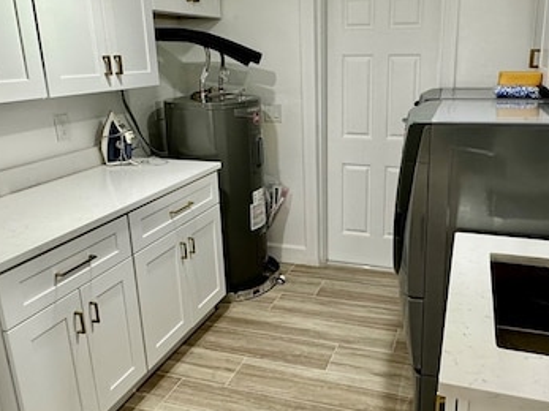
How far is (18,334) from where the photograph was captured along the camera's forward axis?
1.61 meters

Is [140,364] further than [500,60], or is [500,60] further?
[500,60]

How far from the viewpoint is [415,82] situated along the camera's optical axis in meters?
2.95

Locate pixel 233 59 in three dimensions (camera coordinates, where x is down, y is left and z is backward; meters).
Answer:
(-0.95, 0.25, -3.05)

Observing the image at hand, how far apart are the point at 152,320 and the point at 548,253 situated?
1696 mm

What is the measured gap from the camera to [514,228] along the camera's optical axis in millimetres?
1533

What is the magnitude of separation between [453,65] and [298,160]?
1.19 metres

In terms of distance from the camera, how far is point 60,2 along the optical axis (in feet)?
6.76

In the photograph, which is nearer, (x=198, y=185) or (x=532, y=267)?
(x=532, y=267)

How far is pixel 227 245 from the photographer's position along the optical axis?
2.97m

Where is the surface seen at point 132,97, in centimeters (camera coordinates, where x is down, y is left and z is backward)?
(-65, 83, -290)

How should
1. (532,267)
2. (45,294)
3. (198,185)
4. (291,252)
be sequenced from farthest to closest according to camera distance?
(291,252) > (198,185) > (45,294) > (532,267)

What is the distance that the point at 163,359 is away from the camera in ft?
8.10

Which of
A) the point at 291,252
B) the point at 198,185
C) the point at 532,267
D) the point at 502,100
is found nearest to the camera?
the point at 532,267

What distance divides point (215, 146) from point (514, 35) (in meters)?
1.85

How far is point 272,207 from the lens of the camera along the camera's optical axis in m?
3.26

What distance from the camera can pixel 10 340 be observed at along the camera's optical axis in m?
1.59

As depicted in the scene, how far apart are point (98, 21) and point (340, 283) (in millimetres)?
2119

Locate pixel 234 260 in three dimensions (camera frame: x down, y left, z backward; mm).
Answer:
(337, 232, -3008)

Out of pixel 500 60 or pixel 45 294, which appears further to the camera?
pixel 500 60

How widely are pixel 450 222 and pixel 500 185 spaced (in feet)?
0.68

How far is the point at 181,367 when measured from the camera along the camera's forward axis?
2.47 m

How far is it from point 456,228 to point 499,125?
1.23 ft
